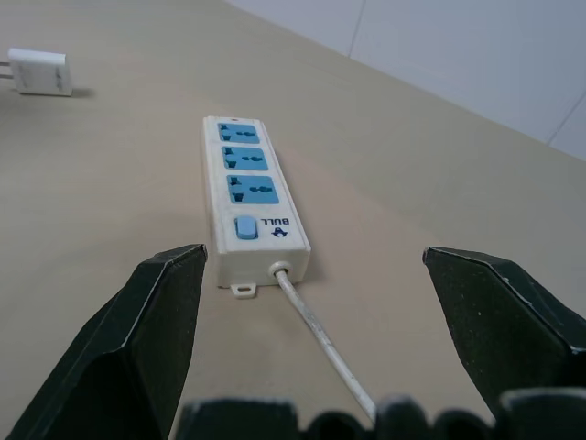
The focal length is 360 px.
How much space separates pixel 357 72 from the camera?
67.0 cm

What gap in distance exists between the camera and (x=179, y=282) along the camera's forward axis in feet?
0.26

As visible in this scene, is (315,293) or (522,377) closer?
(522,377)

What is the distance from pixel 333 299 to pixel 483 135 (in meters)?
0.46

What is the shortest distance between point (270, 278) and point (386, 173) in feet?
0.73

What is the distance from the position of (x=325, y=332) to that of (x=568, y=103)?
0.54 meters

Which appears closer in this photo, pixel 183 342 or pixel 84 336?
pixel 84 336

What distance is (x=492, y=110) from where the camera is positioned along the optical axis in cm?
57.8

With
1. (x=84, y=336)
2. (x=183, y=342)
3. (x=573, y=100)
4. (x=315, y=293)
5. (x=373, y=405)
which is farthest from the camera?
(x=573, y=100)

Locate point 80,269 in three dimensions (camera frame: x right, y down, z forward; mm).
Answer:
(-126, 31, 217)

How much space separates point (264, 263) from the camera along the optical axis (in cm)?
22.1

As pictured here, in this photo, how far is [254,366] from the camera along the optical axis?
19.8 centimetres

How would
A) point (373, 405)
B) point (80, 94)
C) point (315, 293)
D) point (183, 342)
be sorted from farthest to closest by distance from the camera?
point (80, 94) > point (315, 293) > point (373, 405) > point (183, 342)

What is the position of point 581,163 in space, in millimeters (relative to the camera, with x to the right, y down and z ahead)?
(462, -88, 562)

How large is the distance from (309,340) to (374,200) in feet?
0.58

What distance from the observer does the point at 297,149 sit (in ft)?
1.29

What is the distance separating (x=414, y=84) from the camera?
0.65 m

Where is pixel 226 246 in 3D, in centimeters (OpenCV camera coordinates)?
(-3.5, 1.5, 20.8)

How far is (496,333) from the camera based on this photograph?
0.07 m

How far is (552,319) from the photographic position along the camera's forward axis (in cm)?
6.1

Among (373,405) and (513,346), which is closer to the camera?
(513,346)

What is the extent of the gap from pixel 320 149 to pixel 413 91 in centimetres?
35.9

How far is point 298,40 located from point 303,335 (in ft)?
2.26
